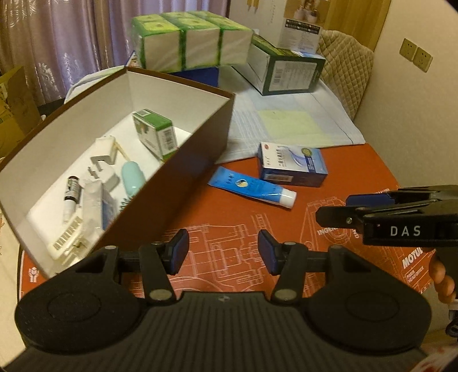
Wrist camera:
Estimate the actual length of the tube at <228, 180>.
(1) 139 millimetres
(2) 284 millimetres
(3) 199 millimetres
(1) 139 millimetres
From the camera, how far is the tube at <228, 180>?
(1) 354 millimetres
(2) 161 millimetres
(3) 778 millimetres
(1) 354 millimetres
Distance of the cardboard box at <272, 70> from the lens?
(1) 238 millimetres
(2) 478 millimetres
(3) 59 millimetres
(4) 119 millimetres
(2) 478 millimetres
